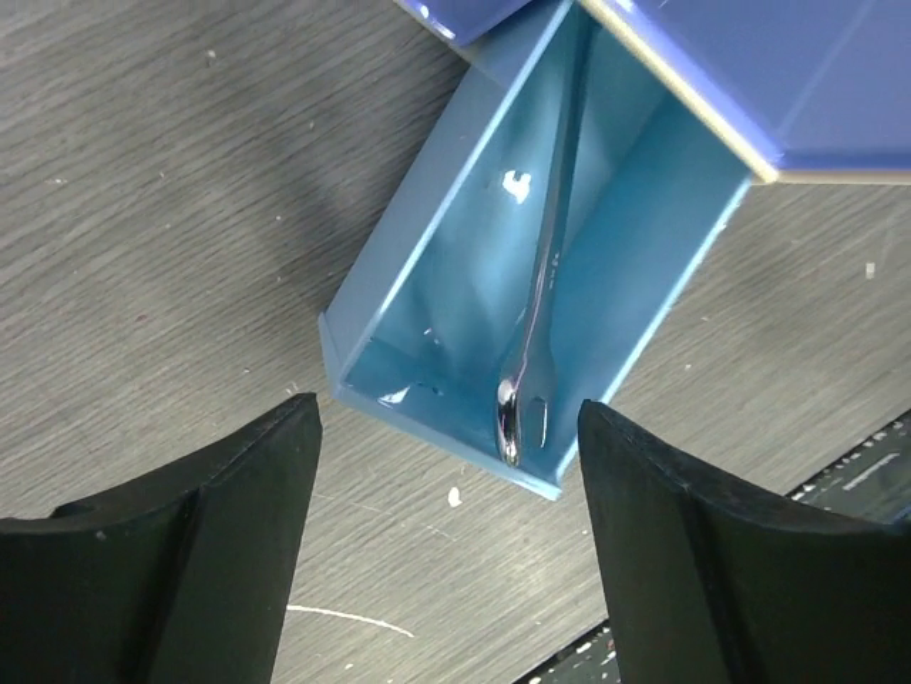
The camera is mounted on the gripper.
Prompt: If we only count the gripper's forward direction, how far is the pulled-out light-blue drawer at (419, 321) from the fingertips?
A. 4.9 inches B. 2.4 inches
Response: B

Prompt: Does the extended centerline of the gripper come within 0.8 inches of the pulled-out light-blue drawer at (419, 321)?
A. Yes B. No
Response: B

